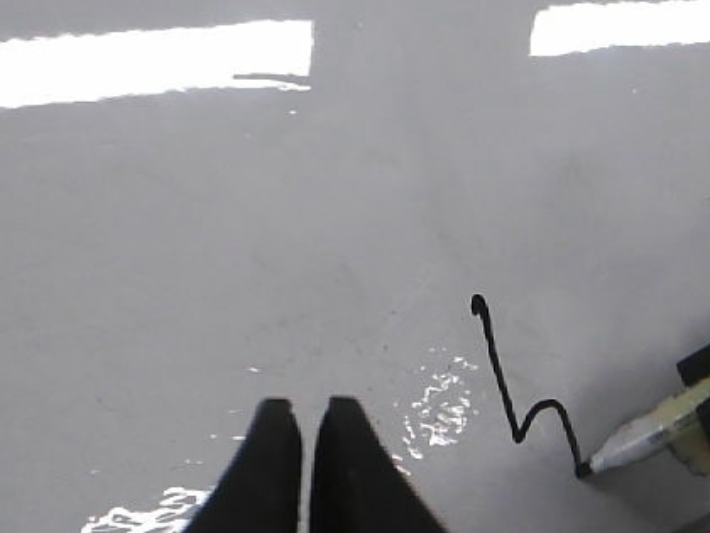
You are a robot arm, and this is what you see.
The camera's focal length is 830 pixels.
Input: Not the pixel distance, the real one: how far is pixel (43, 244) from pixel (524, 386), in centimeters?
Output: 19.8 centimeters
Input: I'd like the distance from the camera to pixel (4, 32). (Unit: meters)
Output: 0.265 meters
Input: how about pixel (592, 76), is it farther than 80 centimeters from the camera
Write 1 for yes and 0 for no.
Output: 0
